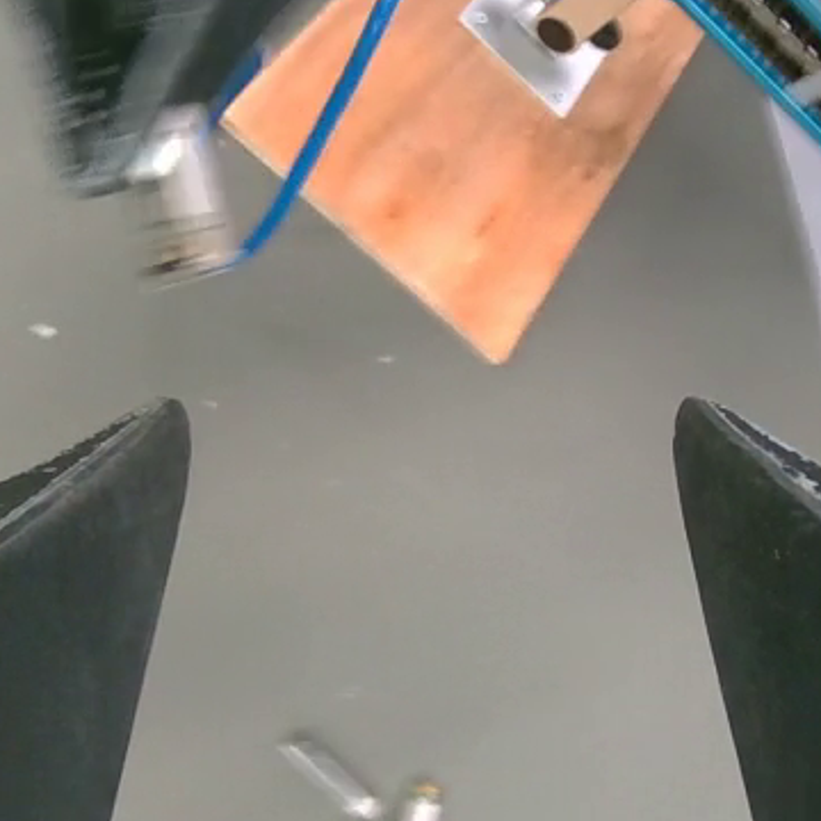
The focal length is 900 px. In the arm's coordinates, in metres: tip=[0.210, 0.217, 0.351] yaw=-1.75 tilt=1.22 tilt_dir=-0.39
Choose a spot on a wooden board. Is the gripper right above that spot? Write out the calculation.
Wooden board: pixel (477, 158)
Going straight down, the gripper lands at: (78, 516)
Error right in the picture ≈ 0.212 m
Error up in the picture ≈ 0.233 m
Picture right, in the arm's axes = (cos(yaw), sin(yaw)) = (cos(-1.75), sin(-1.75)) = (-0.178, -0.984)
Picture up, in the arm's axes = (-sin(yaw), cos(yaw)) = (0.984, -0.178)
Move = error right · picture right + error up · picture up = 0.212 · (-0.178, -0.984) + 0.233 · (0.984, -0.178) = (0.192, -0.250) m
Target = tip + move = (0.210, 0.217) + (0.192, -0.250) = (0.402, -0.033) m
Length of the move = √(0.192² + (-0.250)²) = 0.315 m
Lined up (within 0.02 m)? 0.315 ≥ 0.02, so no
